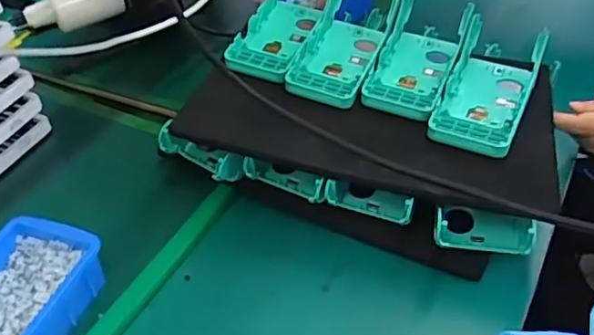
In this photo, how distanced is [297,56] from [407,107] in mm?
135

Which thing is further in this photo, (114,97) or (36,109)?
(114,97)

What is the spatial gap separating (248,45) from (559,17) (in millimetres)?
635

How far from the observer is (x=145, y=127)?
2.266 feet

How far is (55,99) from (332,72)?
37.5 cm

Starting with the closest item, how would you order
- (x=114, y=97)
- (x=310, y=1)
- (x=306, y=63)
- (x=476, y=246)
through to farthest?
(x=476, y=246), (x=306, y=63), (x=114, y=97), (x=310, y=1)

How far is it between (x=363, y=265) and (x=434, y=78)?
0.213 meters

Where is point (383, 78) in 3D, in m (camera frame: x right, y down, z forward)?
(0.090, -0.095, 0.615)

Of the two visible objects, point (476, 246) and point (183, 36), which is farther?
point (183, 36)

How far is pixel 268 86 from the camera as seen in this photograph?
1.975 feet

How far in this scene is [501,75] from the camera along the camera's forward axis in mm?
630

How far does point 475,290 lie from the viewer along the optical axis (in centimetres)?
54.0

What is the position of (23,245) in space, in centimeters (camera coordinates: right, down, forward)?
(-24.9, 7.0, 52.4)

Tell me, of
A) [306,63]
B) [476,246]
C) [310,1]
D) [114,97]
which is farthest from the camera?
[310,1]

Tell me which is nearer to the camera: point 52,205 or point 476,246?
point 476,246

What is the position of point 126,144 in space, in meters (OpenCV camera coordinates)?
(-0.202, -0.027, 0.681)

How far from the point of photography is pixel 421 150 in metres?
0.543

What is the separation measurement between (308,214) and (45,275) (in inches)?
9.65

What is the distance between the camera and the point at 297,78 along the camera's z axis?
1.959ft

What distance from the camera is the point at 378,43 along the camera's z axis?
0.660 m

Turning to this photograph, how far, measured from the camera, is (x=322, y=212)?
1.856 feet

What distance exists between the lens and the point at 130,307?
524 mm

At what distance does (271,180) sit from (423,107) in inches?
6.47
